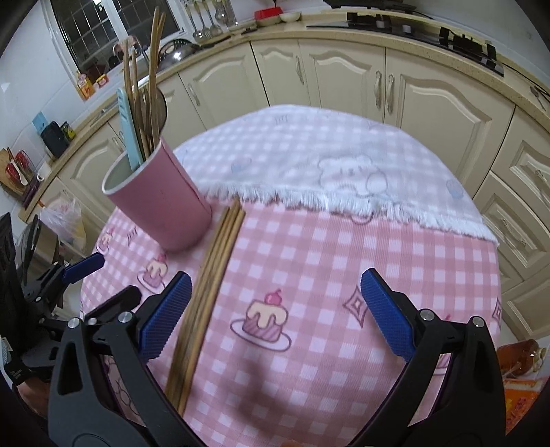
Question: What's the range from the camera to the spot at (318, 317)?
Answer: 6.1 inches

Question: What's the range from the camera to the spot at (203, 96)?
Answer: 38.6 inches

Question: What's the range from the camera to the spot at (274, 111)?
Answer: 13.7 inches

Question: What's the range from the camera to the spot at (343, 213)?
Answer: 8.1 inches

Question: What's the range from the camera to the spot at (196, 111)?
Answer: 40.0 inches

Question: What's the range from the camera to the spot at (119, 311)?
Answer: 4.2 inches

Question: I want to know how far the spot at (141, 57) is from the camera.
Answer: 36.9 inches

